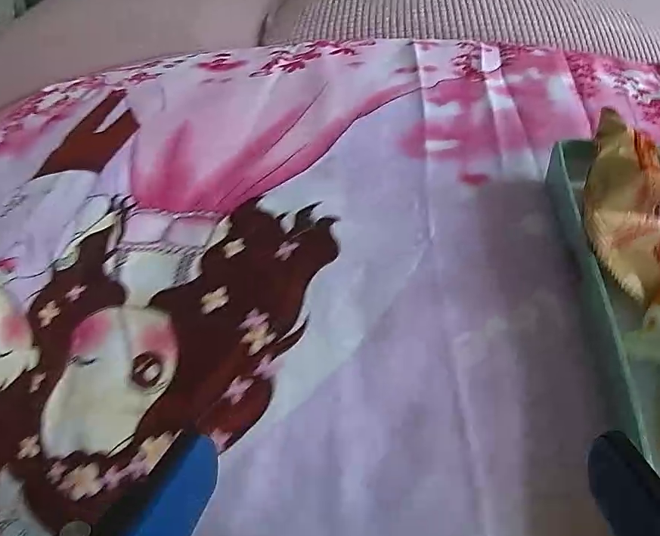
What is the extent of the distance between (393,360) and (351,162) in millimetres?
124

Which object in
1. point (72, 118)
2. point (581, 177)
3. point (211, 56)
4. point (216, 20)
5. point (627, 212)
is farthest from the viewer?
point (216, 20)

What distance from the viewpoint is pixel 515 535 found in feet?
0.451

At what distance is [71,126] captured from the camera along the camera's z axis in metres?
0.335

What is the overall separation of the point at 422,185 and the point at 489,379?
0.375ft

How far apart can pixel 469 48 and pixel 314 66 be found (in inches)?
5.01

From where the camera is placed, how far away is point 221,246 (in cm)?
23.9

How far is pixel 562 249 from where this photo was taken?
0.207 m

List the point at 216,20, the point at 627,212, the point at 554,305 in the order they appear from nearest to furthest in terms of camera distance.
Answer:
the point at 627,212 < the point at 554,305 < the point at 216,20

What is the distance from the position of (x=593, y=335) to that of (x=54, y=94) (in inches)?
19.62

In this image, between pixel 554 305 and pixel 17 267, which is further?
pixel 17 267

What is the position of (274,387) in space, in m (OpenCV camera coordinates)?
(-0.024, 0.049, 0.189)

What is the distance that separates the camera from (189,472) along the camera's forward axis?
3.72 inches

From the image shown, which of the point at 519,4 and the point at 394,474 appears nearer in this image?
the point at 394,474

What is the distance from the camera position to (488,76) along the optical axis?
30.6 cm

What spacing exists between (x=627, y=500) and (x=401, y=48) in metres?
0.354

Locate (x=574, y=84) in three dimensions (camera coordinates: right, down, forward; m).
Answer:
(0.178, -0.143, 0.295)

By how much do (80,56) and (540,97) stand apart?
20.38 inches

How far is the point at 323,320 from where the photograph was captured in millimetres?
204

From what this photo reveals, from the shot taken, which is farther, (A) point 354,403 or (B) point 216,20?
(B) point 216,20

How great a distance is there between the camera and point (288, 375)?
0.191m

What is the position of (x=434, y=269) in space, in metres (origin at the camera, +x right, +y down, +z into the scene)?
(0.048, 0.001, 0.212)

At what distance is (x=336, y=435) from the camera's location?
0.568 ft
